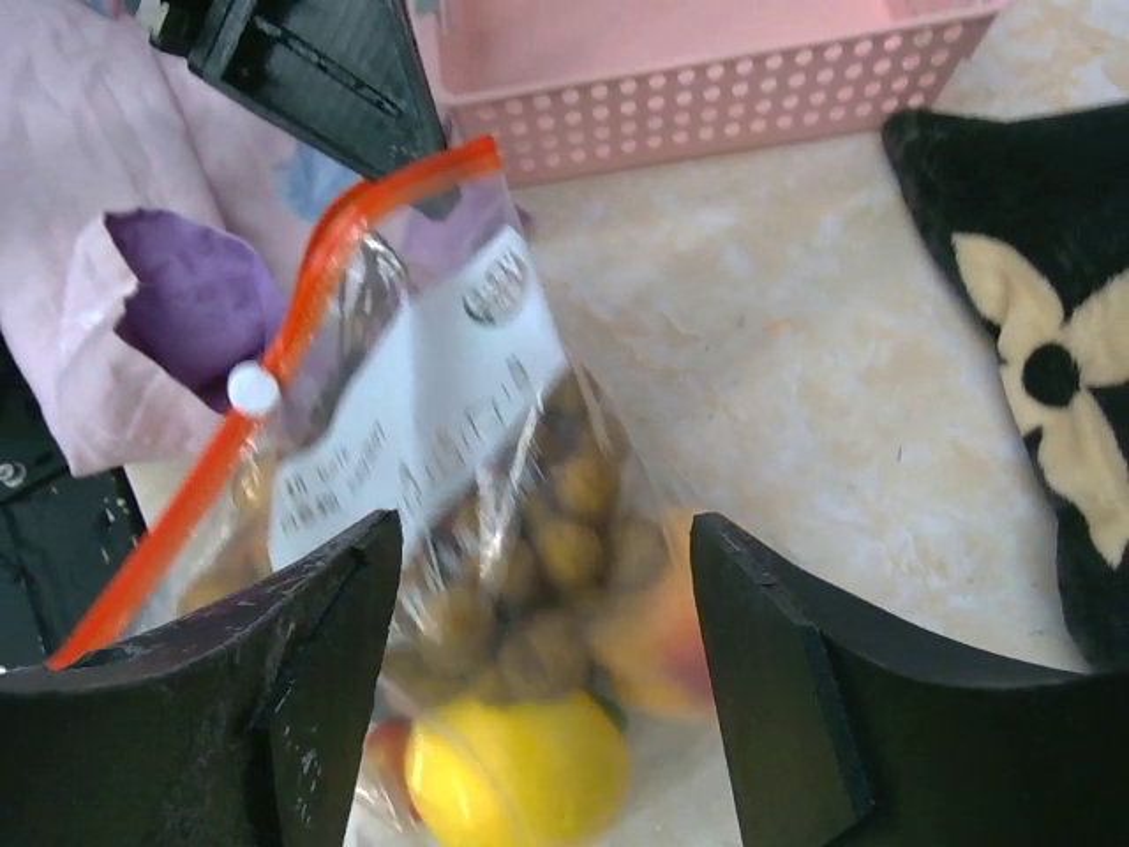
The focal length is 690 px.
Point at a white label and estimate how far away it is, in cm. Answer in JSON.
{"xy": [456, 371], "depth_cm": 20.9}
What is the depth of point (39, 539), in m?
0.377
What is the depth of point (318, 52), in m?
0.211
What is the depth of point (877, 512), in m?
0.339
